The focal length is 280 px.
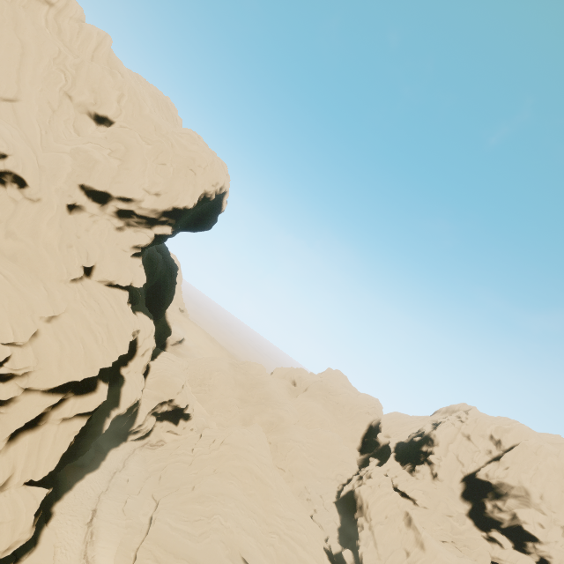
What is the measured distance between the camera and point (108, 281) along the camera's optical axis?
30344 mm

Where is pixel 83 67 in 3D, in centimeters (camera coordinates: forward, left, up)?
(3077, 2168, 2341)

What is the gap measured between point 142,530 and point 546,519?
58045 millimetres

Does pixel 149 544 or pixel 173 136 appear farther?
pixel 173 136

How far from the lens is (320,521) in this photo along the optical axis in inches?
2180

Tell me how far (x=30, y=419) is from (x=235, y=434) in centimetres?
2864

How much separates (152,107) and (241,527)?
54.2m

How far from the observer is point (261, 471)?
41.3 meters

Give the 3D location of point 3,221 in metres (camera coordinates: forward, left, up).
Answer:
(24.91, 24.56, 5.33)

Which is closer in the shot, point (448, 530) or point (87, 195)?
point (87, 195)

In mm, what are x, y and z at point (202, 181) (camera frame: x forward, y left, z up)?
(35812, 10128, 12814)

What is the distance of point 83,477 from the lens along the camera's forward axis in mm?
34875

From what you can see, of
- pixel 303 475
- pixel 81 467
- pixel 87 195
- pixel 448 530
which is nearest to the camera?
pixel 87 195

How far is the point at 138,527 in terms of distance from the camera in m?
31.9

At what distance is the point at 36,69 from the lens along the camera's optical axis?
2839cm

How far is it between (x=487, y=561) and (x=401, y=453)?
18427 millimetres

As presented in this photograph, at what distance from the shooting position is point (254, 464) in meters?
41.2

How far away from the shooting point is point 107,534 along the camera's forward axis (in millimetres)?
30203

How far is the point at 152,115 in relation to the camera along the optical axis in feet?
116

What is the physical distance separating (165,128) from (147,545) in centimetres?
4711

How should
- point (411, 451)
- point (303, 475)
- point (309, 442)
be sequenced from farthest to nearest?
point (309, 442)
point (303, 475)
point (411, 451)

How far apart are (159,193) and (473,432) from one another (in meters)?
62.3

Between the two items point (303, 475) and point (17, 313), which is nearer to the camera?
point (17, 313)
